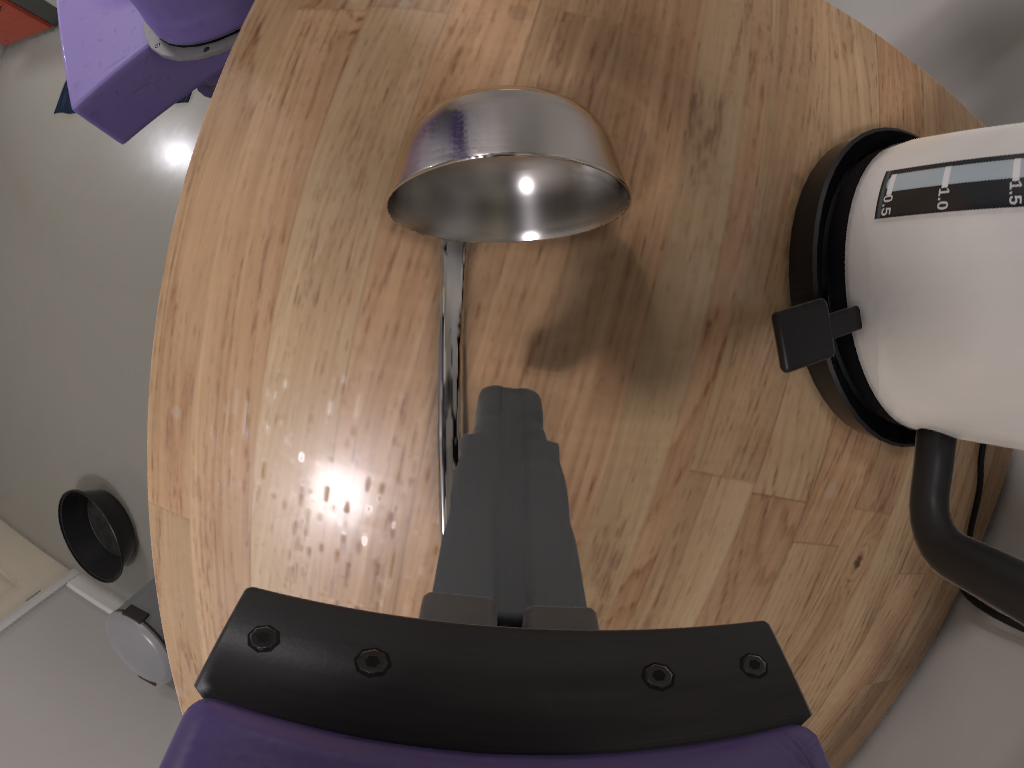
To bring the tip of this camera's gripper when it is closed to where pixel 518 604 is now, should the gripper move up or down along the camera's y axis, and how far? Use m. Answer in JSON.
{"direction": "down", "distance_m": 0.029}

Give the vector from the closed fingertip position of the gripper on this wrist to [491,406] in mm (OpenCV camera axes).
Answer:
(-5, -2, -21)

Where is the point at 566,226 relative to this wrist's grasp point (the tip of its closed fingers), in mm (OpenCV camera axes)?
(24, -74, 18)

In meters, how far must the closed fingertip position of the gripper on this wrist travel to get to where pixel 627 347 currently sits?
0.07

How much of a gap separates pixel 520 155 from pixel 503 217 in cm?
8.2

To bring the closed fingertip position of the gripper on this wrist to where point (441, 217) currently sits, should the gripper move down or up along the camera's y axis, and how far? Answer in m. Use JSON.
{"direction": "up", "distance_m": 0.077}

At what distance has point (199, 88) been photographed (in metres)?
0.40

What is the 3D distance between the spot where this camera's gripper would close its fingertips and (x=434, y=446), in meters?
0.06

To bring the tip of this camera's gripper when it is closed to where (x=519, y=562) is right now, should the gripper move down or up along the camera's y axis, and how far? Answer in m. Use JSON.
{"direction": "down", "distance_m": 0.025}

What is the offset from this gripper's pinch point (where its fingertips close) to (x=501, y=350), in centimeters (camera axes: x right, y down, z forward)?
(-0.3, -2.3, 3.5)

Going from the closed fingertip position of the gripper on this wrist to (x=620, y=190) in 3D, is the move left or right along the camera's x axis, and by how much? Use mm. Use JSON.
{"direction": "right", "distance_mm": 40}

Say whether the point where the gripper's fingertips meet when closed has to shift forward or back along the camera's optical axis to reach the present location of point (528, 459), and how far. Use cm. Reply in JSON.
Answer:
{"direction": "back", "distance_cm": 4.9}

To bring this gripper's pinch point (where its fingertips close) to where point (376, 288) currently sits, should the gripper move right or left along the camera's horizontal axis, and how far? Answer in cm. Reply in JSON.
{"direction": "left", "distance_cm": 5.8}

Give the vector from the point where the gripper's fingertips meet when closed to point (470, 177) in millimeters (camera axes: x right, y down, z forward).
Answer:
(-16, -96, 15)

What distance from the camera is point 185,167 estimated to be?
1.00m

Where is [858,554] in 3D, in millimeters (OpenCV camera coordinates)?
(223, 110, 229)

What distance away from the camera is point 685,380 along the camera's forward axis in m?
0.21

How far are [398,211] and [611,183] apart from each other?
0.08 m

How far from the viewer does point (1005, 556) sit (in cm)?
10.2
